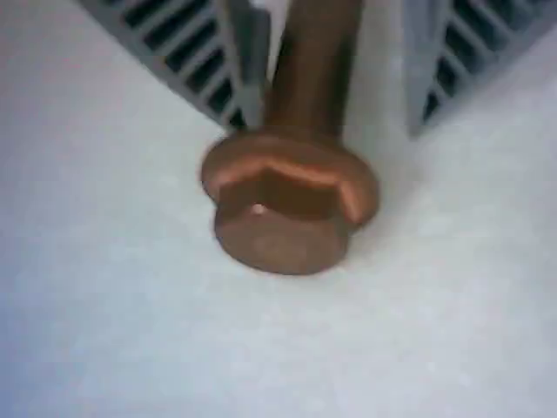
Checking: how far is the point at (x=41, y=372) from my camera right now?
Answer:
~130 mm
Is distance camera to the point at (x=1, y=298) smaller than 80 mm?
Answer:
no
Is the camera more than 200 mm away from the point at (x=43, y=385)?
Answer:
no
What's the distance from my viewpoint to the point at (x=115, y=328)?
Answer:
~134 mm
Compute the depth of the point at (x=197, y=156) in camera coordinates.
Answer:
~125 mm
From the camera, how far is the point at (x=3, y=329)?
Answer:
~123 mm
